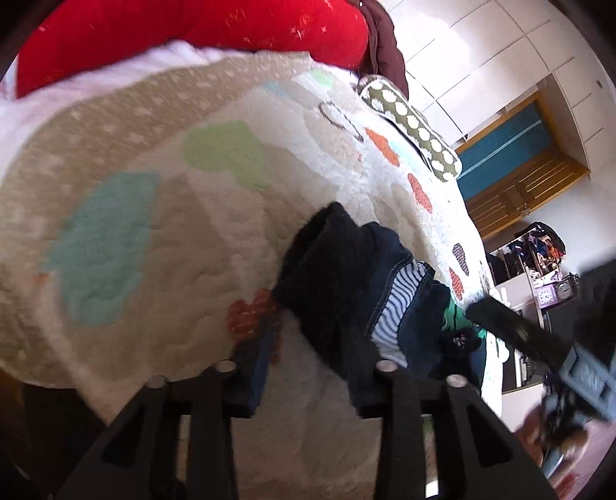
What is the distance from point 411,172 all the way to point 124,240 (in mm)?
501

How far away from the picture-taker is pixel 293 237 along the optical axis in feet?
0.60

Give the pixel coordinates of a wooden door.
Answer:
(519,165)

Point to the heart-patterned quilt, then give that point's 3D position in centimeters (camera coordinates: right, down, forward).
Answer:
(153, 192), at (-9.5, -4.2, 12.2)

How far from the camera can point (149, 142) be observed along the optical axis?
0.432 ft

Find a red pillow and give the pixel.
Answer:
(192, 34)

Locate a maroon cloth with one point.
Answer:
(385, 42)

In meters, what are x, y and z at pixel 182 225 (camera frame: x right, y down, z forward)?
(-0.075, -0.020, 0.129)

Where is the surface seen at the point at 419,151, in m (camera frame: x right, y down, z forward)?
(0.366, -0.346, 0.646)

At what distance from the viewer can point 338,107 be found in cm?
40.6

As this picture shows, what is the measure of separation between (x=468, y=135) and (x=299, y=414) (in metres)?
3.08

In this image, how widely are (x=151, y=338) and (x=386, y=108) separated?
2.376 feet

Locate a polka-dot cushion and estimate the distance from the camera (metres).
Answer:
(412, 123), 0.557 metres

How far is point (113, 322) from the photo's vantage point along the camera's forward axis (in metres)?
0.09

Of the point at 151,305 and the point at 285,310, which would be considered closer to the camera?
the point at 151,305

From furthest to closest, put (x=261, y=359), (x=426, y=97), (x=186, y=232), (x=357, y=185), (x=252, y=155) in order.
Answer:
(x=426, y=97) > (x=357, y=185) > (x=252, y=155) > (x=186, y=232) > (x=261, y=359)

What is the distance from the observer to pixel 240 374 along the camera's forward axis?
7.4 centimetres

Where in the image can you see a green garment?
[452,319]

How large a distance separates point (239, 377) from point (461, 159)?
346.0 centimetres

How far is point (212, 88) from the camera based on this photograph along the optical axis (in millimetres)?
201

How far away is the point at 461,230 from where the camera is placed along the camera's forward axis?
0.52 meters

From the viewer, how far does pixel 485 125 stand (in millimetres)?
1809

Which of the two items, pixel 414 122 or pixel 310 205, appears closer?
pixel 310 205
